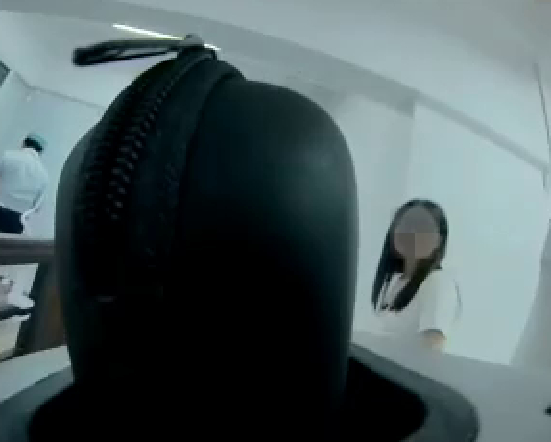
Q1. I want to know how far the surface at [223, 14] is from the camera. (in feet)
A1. 3.7 feet

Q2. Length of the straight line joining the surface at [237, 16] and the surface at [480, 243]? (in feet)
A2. 5.1 feet

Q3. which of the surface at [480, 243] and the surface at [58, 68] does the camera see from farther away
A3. the surface at [58, 68]

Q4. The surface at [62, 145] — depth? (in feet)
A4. 8.7 feet

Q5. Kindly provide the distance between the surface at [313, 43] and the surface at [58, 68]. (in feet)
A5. 10.8 feet

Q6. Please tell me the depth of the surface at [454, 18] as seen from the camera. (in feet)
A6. 4.6 feet

